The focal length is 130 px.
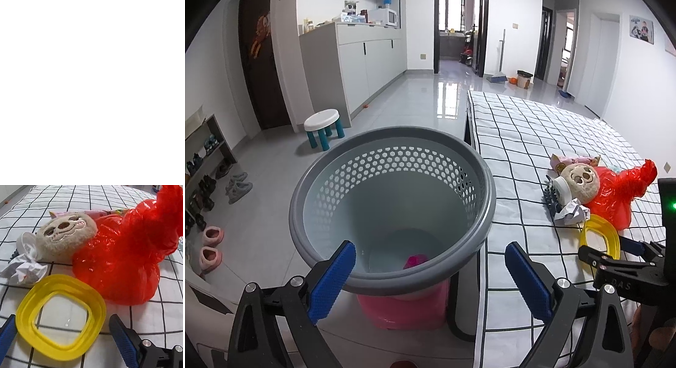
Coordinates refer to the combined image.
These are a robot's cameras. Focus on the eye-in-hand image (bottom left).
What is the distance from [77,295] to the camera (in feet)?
0.414

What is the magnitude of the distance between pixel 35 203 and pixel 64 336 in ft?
0.970

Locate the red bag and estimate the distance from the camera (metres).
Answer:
(131, 256), 0.105 metres

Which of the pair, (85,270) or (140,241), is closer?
(140,241)

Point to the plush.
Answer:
[65, 235]

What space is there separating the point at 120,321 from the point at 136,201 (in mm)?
378

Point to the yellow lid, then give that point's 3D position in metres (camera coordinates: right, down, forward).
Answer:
(61, 322), at (-0.027, 0.043, 0.112)

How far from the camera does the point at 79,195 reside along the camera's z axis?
298 millimetres

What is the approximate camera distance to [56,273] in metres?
0.142

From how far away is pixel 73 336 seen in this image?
0.106 meters

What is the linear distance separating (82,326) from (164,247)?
0.097 m

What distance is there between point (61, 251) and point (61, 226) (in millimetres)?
31

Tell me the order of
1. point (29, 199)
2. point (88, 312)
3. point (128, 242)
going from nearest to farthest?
point (128, 242) → point (88, 312) → point (29, 199)

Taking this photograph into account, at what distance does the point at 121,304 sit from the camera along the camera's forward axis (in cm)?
11.9

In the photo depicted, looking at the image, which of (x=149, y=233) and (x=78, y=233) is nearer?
(x=149, y=233)

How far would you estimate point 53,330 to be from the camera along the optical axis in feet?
0.346

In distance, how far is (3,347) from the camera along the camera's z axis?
6.3 centimetres

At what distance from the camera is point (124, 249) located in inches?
4.28

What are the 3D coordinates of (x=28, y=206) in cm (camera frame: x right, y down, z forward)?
(-13.7, -16.8, 23.7)

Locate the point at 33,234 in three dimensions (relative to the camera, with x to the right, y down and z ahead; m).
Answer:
(-0.069, -0.053, 0.139)
